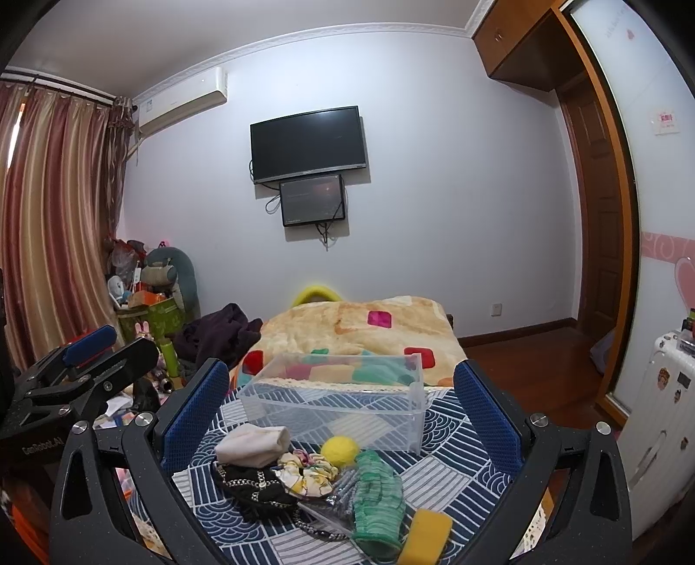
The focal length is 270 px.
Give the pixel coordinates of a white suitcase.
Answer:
(660,417)

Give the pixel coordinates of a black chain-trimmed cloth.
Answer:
[252,485]

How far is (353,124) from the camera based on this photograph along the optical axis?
1448mm

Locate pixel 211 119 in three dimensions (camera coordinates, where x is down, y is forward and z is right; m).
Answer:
(-1.263, 1.541, -0.953)

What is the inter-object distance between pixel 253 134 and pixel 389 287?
1.36m

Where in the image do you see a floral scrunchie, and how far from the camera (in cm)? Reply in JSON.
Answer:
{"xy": [309, 474], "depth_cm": 22.9}

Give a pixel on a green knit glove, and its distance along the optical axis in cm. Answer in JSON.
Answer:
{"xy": [378, 500], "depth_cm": 19.0}

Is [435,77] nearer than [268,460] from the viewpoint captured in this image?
No

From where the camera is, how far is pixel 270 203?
1.66m

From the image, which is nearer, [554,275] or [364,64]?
[364,64]

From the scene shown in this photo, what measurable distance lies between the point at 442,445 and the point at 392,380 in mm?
168

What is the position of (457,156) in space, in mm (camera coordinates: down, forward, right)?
(-875, 1501, 775)

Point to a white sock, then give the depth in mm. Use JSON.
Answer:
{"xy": [254, 443], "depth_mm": 257}

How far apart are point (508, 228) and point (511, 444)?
6.361 ft

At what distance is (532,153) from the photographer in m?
1.43

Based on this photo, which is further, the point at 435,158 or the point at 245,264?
the point at 245,264

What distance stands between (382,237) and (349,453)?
59.13 inches

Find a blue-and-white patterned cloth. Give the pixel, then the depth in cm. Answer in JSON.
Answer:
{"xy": [452, 470], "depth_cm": 24.7}

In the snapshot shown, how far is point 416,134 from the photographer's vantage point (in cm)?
149.2

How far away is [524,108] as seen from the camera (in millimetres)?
1345

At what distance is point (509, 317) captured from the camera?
1717 millimetres

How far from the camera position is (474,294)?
5.570 ft

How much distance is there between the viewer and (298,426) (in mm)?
324
